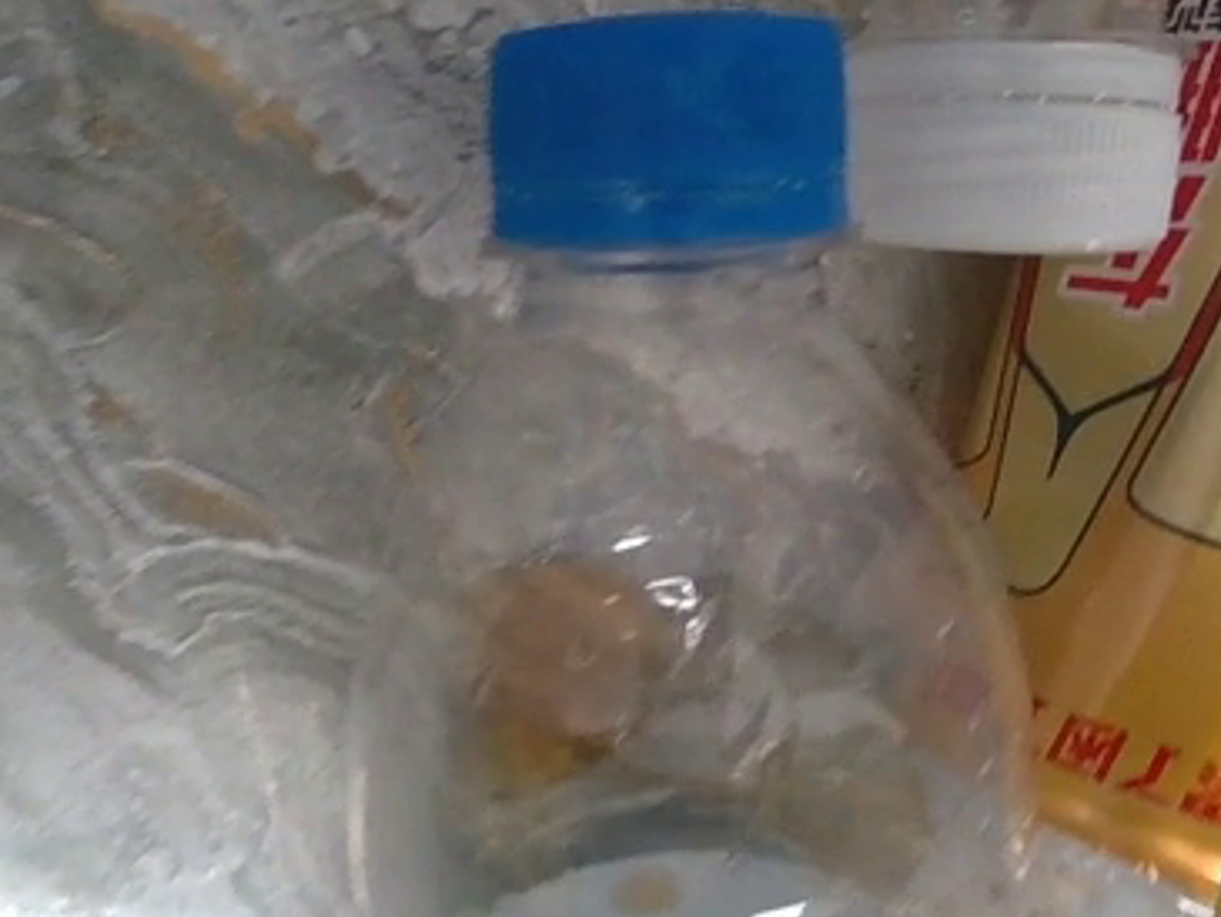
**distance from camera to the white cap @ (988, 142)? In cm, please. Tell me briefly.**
From the viewpoint of this photo, the white cap @ (988, 142) is 11.7 centimetres away.

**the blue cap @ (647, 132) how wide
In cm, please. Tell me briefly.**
The width of the blue cap @ (647, 132) is 1.7 centimetres.

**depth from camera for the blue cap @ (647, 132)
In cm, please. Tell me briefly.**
From where the picture was taken, the blue cap @ (647, 132) is about 9.6 centimetres away.

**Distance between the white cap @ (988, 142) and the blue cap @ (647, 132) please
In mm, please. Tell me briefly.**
distance from the white cap @ (988, 142) to the blue cap @ (647, 132) is roughly 38 millimetres

